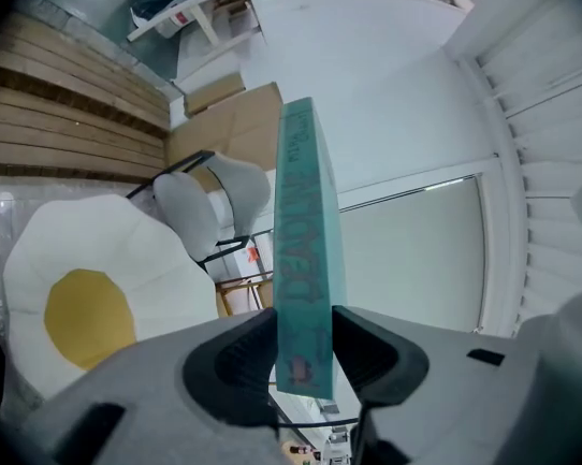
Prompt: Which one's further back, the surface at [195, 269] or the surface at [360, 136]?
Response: It's the surface at [360, 136].

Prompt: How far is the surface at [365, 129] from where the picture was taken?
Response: That's 88 cm.

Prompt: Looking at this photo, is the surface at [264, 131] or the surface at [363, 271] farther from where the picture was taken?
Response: The farther one is the surface at [363, 271].

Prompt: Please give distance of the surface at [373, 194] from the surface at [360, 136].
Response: It comes to 39 cm.

